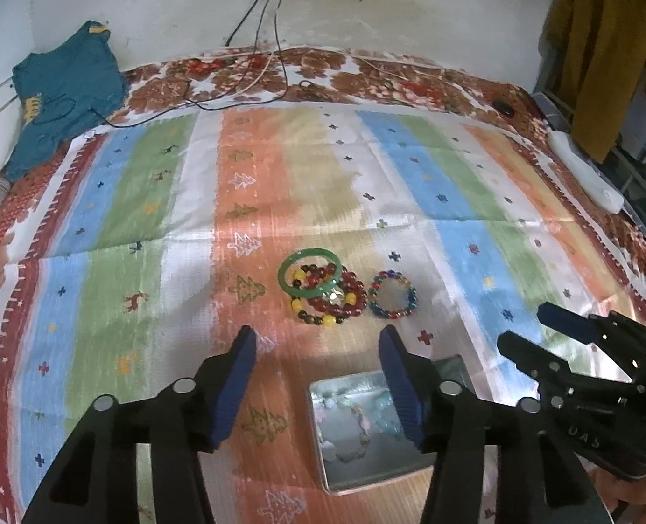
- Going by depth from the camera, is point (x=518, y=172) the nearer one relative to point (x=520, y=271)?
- No.
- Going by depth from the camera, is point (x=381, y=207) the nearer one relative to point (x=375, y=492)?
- No.
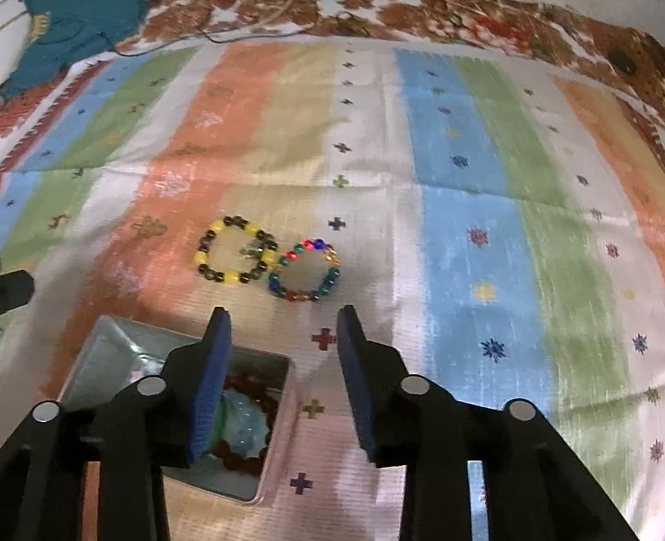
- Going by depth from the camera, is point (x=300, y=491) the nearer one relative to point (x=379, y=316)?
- Yes.
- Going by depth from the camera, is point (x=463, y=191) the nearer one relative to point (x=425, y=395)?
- No.
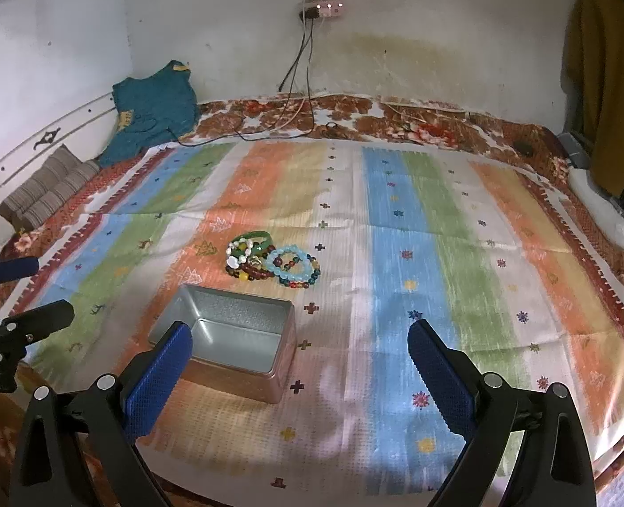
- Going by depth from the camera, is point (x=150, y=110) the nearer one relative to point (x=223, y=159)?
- No.
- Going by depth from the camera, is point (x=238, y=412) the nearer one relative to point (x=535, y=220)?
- Yes.
